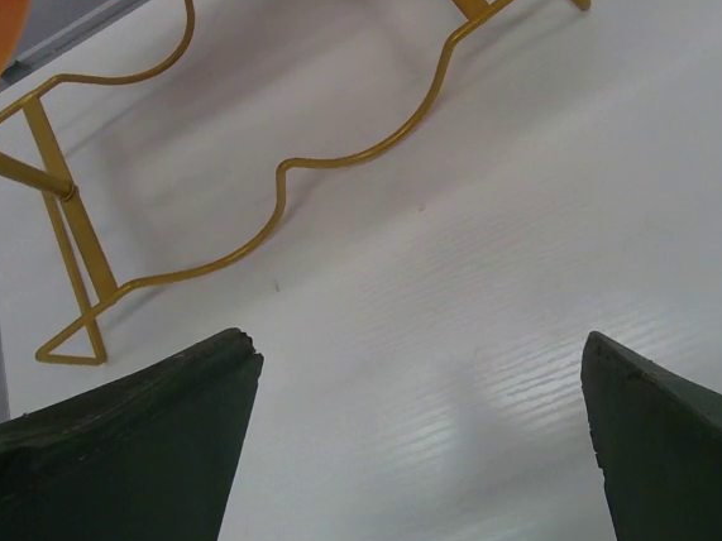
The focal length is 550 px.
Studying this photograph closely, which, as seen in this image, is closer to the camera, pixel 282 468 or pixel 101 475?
pixel 101 475

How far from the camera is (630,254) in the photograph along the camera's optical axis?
9.50 inches

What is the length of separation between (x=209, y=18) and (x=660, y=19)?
28.4cm

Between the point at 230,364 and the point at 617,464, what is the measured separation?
91mm

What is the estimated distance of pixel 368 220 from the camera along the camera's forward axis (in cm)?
30.1

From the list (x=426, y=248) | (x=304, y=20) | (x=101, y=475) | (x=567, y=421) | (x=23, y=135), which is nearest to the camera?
(x=101, y=475)

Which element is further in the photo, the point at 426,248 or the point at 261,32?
the point at 261,32

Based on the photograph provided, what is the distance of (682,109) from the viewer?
0.812 ft

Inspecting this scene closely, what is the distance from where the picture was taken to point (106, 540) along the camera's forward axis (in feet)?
0.292

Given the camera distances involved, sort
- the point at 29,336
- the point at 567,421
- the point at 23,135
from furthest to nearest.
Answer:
1. the point at 23,135
2. the point at 29,336
3. the point at 567,421

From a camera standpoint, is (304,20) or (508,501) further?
(304,20)

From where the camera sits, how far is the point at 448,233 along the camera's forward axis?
28.0 centimetres

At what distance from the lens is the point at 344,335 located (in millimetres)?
290

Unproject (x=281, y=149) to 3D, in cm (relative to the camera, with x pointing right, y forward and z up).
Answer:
(-4.6, 33.5, 7.1)

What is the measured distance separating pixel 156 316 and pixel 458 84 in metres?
0.221

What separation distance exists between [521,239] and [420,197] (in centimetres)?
5.9

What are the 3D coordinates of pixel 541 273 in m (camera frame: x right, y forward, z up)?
(0.087, 0.256, -0.002)

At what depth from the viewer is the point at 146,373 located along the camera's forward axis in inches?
4.52

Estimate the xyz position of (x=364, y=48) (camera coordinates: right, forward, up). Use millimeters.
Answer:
(3, 330, 132)

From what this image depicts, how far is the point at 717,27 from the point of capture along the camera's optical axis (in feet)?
0.819

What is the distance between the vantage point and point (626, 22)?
0.882 feet

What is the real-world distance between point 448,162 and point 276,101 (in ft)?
0.397

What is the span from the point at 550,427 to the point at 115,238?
0.288 meters
